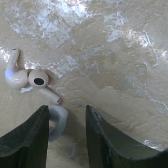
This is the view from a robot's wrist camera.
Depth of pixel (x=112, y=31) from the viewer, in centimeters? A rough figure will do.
Estimated at 15 centimeters.
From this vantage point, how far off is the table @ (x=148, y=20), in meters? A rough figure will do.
Roughly 0.14 meters from the viewpoint.
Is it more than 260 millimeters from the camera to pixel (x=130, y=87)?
no
